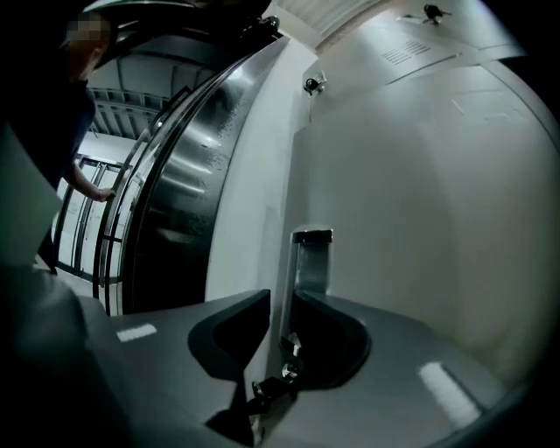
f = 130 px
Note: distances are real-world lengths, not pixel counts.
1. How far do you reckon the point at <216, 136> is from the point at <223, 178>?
6.9 cm.
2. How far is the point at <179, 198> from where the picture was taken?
12.6 cm.
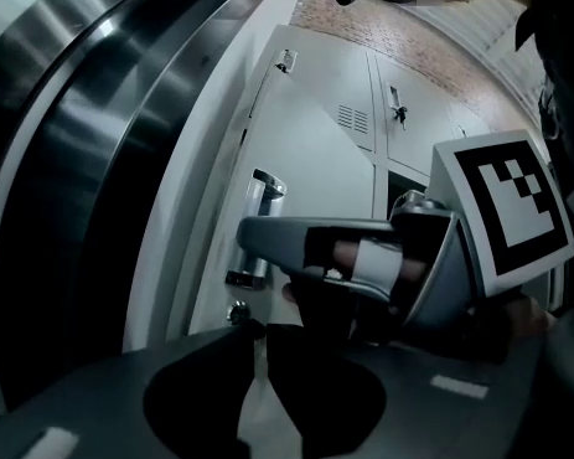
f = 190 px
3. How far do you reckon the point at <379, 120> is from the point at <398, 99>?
14.6 cm.
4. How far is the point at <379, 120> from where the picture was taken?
40.9 cm.
